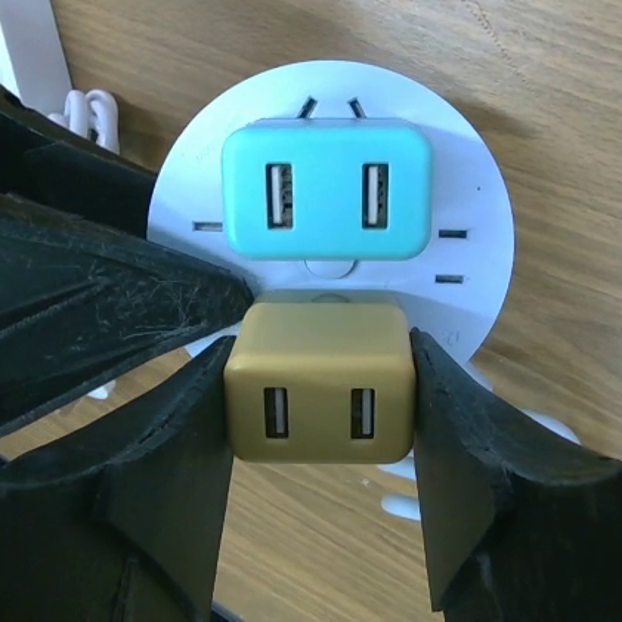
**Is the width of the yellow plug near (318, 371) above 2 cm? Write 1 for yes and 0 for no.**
1

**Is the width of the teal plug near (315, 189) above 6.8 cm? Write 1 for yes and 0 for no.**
0

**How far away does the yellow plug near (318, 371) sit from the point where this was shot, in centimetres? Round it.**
Around 12 cm.

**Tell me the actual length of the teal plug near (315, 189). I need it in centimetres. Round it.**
Approximately 4 cm.

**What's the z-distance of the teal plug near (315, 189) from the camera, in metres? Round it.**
Depth: 0.12 m.

